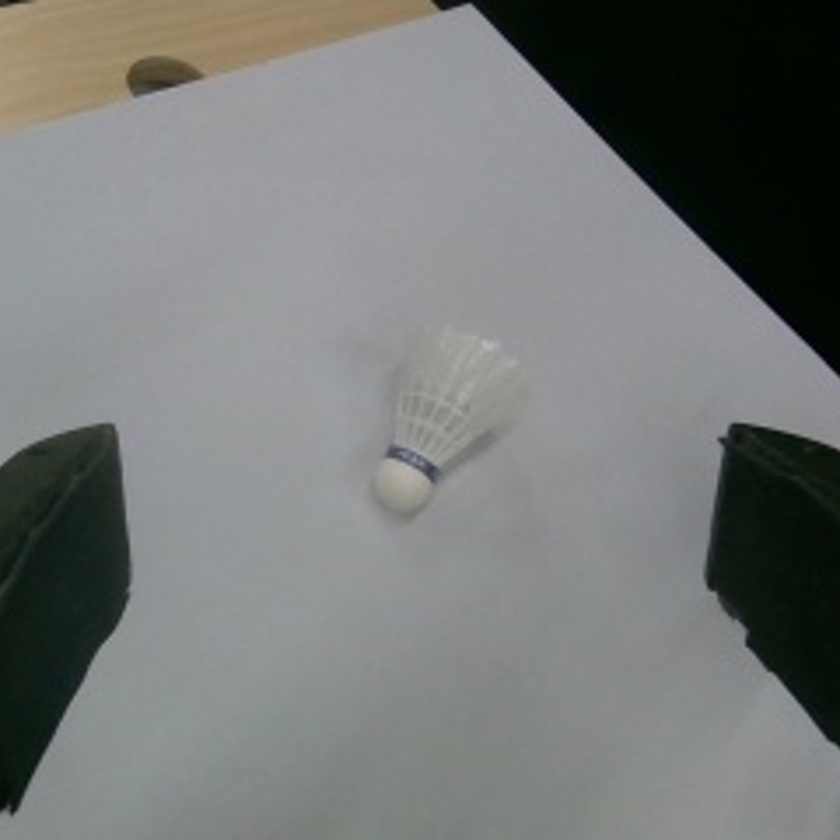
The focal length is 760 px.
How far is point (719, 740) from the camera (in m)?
0.342
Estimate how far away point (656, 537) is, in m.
0.384
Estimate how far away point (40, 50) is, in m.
0.421
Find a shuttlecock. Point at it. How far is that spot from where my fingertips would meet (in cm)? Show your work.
Where the fingertips would meet: at (412, 463), depth ~ 11.2 cm
Shuttlecock: at (442, 418), depth ~ 32.7 cm
Forward = object depth - fingertip depth = 32.7 - 11.2 = 21.5 cm
Right of the fingertips ~ 3.3 cm
Down from the fingertips ~ -0.7 cm
Straight-line distance = sqrt(forward**2 + right**2 + down**2) = sqrt(21.5**2 + 3.3**2 + (-0.7)**2) = 21.8 cm
